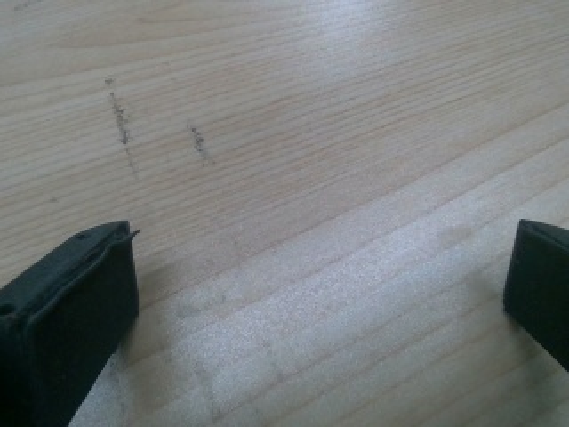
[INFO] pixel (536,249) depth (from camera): 7.5 cm
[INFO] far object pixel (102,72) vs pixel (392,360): Pixel (102,72)
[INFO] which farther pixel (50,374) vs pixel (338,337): Pixel (338,337)
